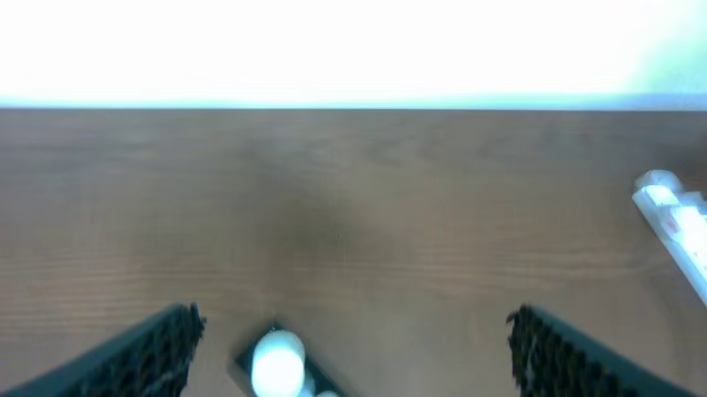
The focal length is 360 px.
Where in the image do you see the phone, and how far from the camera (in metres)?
(686, 229), 0.521 metres

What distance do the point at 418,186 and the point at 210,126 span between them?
34.5 centimetres

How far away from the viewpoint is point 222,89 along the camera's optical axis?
1.883ft

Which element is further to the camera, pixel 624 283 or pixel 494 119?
pixel 494 119

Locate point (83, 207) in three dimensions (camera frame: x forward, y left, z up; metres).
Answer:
(0.468, 0.359, -0.012)

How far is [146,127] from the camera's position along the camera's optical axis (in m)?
0.556

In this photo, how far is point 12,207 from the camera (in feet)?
1.493

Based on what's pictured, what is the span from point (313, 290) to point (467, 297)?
202 millimetres

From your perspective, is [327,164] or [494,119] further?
[494,119]

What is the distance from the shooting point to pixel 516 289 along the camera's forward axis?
48.7 centimetres

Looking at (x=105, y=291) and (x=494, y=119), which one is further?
(x=494, y=119)

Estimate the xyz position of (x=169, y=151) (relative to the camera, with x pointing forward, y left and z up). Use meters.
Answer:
(0.537, 0.281, 0.071)

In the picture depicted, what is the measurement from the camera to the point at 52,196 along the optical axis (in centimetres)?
47.1

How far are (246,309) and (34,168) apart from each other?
0.366 m

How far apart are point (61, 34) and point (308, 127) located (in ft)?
1.149

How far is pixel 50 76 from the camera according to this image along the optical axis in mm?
513

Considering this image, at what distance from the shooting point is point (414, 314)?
0.449 metres

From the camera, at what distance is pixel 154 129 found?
556 millimetres
